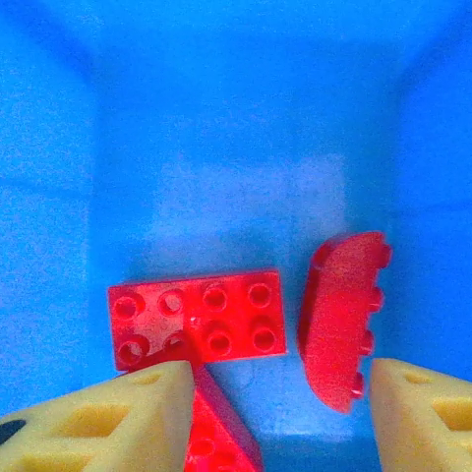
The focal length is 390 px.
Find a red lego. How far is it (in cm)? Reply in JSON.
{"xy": [342, 295], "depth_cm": 13.1}
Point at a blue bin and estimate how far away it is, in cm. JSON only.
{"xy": [147, 140], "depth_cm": 16.0}
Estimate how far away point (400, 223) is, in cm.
15.6
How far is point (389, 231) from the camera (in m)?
0.163
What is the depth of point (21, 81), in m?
0.115
